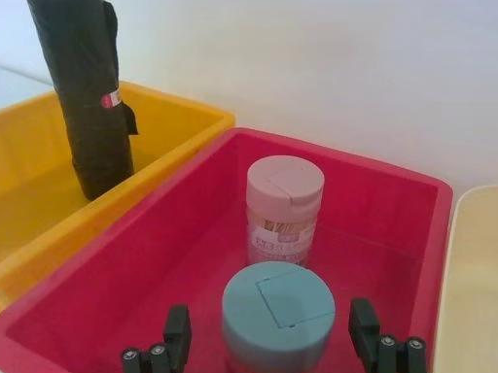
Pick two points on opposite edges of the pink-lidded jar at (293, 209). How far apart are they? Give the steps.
True span ≈ 4.7 cm
Opposite edges: (247, 208), (319, 210)
Apparent span = √((319 - 247)² + (210 - 208)²) = 72 px
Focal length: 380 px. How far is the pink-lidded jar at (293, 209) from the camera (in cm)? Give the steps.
Depth = focal length · true span / apparent span = 380 · 4.7 / 72 = 24.8 cm
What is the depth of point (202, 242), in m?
0.31
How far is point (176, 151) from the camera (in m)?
0.29
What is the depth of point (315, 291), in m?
0.17
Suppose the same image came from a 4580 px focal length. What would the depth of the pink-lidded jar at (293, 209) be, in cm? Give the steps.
Depth = focal length · true span / apparent span = 4580 · 4.7 / 72 = 299.0 cm
